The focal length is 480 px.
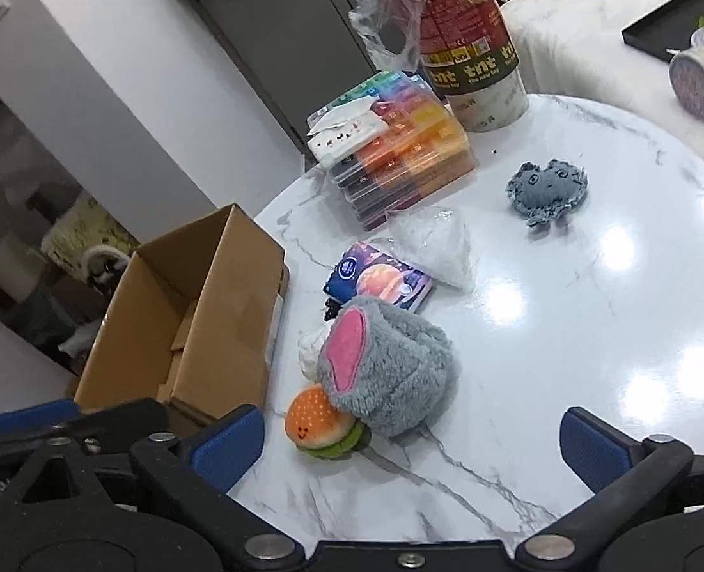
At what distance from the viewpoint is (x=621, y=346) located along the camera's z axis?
0.873 feet

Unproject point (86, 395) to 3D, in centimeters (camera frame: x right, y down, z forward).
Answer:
(-25.0, 9.9, 38.6)

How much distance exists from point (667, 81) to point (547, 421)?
839 mm

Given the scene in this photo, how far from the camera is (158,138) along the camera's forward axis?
40.98 inches

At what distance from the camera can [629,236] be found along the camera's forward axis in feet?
1.01

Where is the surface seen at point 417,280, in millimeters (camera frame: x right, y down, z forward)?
(51, -5, 365)

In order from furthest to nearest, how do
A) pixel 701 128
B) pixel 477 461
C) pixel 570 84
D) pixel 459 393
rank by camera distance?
pixel 570 84 → pixel 701 128 → pixel 459 393 → pixel 477 461

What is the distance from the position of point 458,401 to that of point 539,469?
0.08 metres

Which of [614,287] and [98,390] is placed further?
[98,390]

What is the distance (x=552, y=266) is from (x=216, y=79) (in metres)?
1.54

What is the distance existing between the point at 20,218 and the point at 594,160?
94.68 inches

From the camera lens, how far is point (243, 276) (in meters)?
0.41

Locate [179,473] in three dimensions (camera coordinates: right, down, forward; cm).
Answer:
(-3.1, 3.3, 7.6)

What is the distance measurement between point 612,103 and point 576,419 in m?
0.93

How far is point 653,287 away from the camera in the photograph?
0.28 meters

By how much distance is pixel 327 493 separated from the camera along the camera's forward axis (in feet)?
1.03

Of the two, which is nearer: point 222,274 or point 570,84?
point 222,274

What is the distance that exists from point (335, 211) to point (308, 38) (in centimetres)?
154.4

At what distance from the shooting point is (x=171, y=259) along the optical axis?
1.625ft

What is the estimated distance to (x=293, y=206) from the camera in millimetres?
581

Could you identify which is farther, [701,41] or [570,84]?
[570,84]

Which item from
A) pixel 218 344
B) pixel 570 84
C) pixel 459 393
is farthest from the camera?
pixel 570 84

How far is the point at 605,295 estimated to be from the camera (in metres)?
0.29
